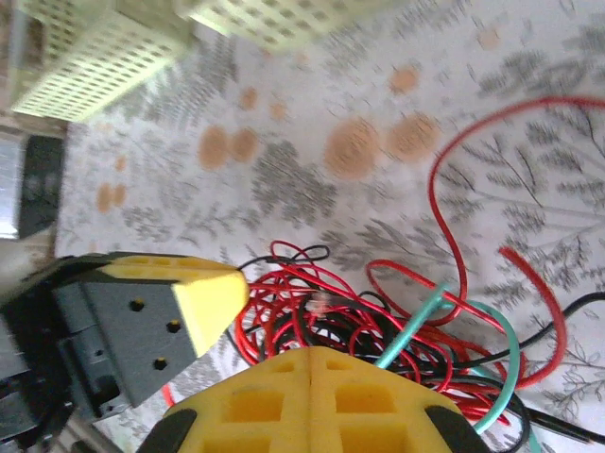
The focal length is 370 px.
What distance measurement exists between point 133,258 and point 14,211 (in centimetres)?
5.7

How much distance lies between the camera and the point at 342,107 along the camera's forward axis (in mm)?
251

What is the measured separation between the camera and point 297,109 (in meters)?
0.275

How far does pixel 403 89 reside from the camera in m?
0.224

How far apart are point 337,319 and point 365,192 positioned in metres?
0.084

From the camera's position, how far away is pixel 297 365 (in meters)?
0.080

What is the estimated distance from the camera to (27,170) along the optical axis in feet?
0.466

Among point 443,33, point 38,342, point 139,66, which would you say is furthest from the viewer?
point 139,66

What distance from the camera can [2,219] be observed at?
134mm

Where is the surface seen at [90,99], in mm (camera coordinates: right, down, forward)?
(-263, -155, 448)

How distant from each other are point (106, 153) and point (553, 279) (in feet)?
1.605

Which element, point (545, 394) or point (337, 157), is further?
point (337, 157)

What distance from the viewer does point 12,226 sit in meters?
0.136

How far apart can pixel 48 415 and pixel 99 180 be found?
400mm

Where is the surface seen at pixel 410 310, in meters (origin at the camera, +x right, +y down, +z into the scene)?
(0.060, 0.048, 0.211)

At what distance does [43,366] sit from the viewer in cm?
13.6

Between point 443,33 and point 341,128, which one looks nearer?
point 443,33

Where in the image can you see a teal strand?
(416,321)
